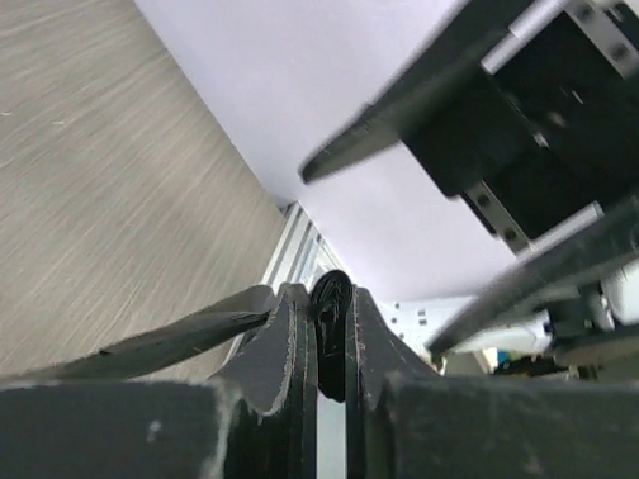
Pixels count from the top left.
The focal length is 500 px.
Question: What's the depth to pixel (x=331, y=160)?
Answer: ~17.9 centimetres

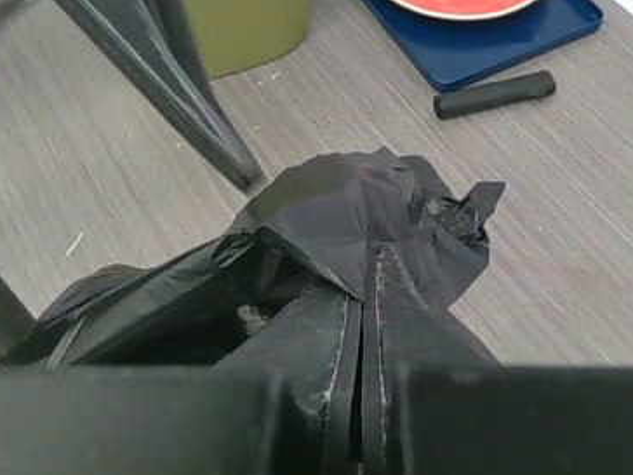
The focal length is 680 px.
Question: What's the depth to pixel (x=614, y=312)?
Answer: ~53.0 centimetres

